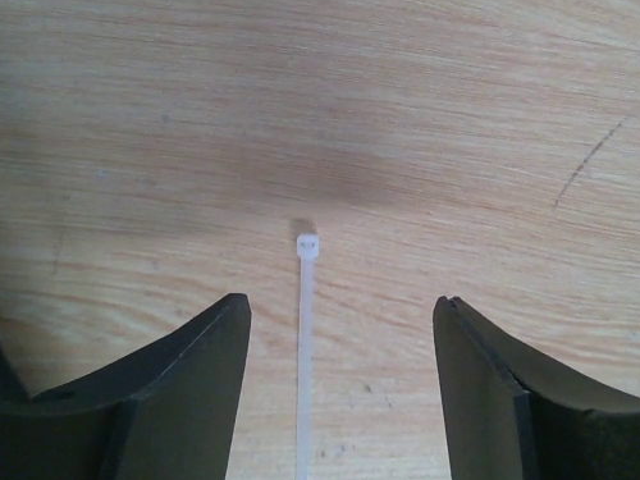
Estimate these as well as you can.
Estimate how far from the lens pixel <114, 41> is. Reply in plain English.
The camera is separated from pixel <114, 41> by 164 millimetres.
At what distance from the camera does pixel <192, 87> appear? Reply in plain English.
From the look of it, pixel <192, 87> is 169 millimetres from the camera.
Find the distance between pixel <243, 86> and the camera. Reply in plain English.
Along the camera's viewing axis, pixel <243, 86> is 170 millimetres out.
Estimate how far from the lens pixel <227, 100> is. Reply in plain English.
Pixel <227, 100> lies at roughly 171 millimetres from the camera.
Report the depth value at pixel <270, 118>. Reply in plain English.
Relative to the camera, pixel <270, 118> sits at a depth of 173 millimetres.
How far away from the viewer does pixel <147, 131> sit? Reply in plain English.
From the lens, pixel <147, 131> is about 169 millimetres away.
